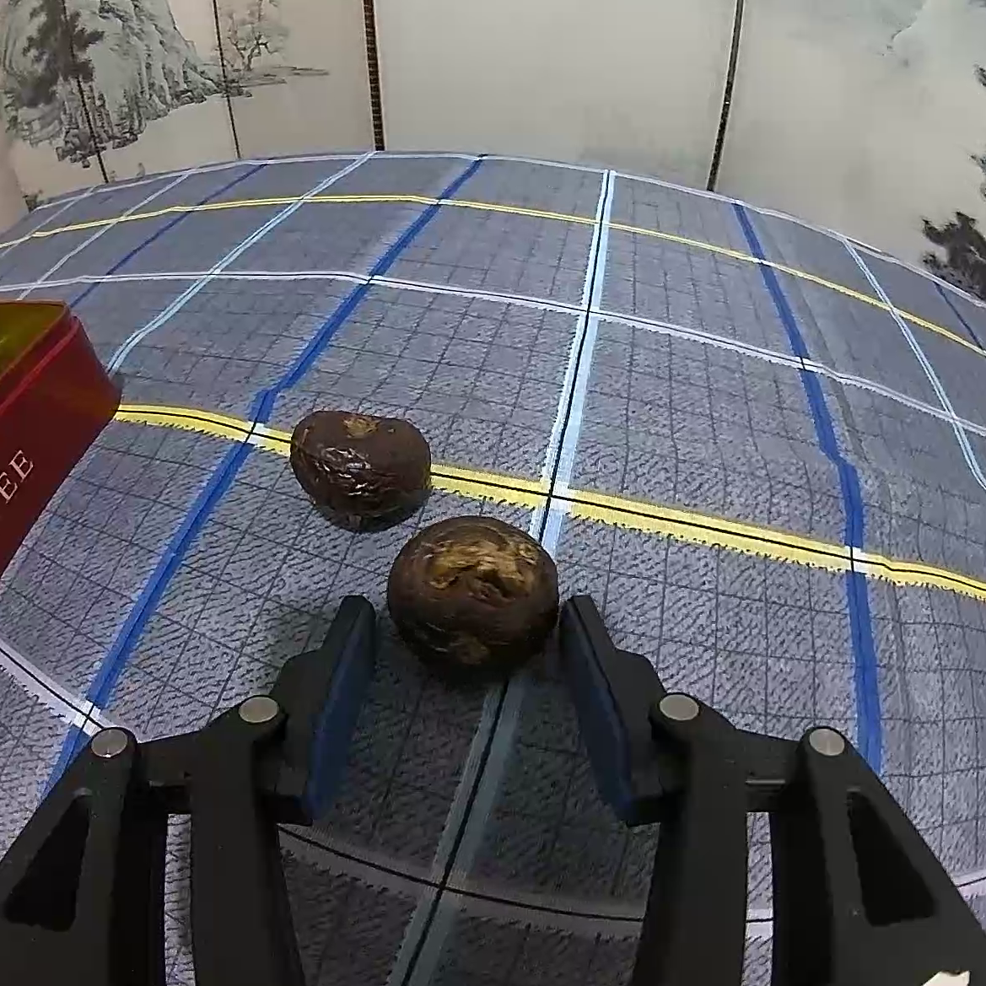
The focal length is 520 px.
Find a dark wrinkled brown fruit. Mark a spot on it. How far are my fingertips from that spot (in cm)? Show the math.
Where the fingertips would meet: pixel (468, 619), depth ≈ 12.9 cm
Dark wrinkled brown fruit: pixel (471, 590), depth ≈ 10.4 cm
Ahead = object depth - fingertip depth = 10.4 - 12.9 = -2.5 cm
Right of the fingertips ≈ 0.0 cm
Down from the fingertips ≈ -1.3 cm
Distance = sqrt(ahead^2 + right^2 + down^2) = sqrt((-2.5)^2 + 0.0^2 + (-1.3)^2) = 2.8 cm
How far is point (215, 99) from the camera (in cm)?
80.7
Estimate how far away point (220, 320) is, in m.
0.220
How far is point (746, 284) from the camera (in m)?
0.240
